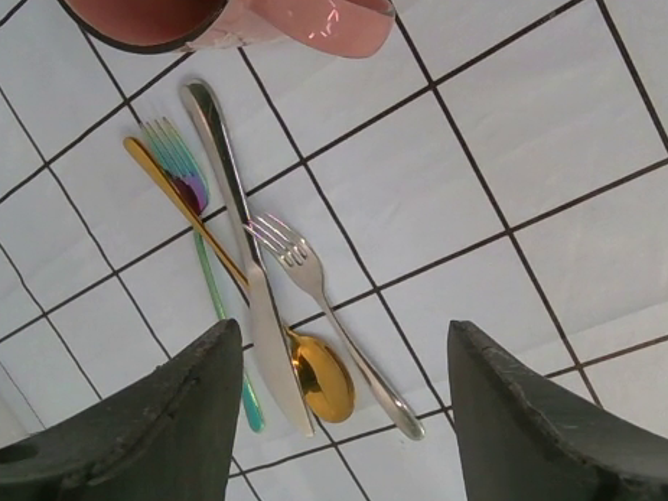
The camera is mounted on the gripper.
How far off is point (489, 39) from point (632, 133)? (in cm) around 7.8 cm
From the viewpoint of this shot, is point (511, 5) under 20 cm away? no
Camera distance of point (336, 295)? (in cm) around 36.4 cm
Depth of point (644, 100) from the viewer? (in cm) around 27.1 cm
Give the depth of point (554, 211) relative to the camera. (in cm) around 30.2 cm
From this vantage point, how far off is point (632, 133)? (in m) around 0.277 m
